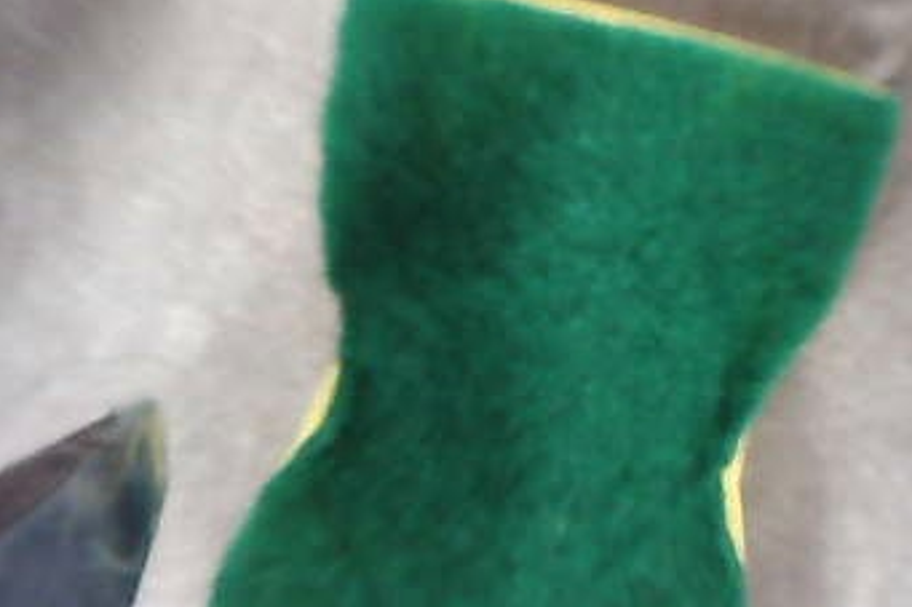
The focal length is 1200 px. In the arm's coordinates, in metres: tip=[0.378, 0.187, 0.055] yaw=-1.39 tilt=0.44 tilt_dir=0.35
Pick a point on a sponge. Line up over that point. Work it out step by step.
Sponge: pixel (597, 209)
Where the gripper would land: (568, 432)
Offset right in the picture ~ 0.004 m
Offset up in the picture ~ 0.025 m
Picture right, in the arm's axes = (cos(yaw), sin(yaw)) = (cos(-1.39), sin(-1.39)) = (0.180, -0.984)
Picture up, in the arm's axes = (-sin(yaw), cos(yaw)) = (0.984, 0.180)
Move = offset right * picture right + offset up * picture up = 0.004 * (0.180, -0.984) + 0.025 * (0.984, 0.180) = (0.025, 0.001) m
Target = tip + move = (0.378, 0.187) + (0.025, 0.001) = (0.403, 0.188) m
Length of the move = sqrt(0.025**2 + 0.001**2) = 0.025 m
Lined up already (within 0.02 m)? 0.025 >= 0.02, so no
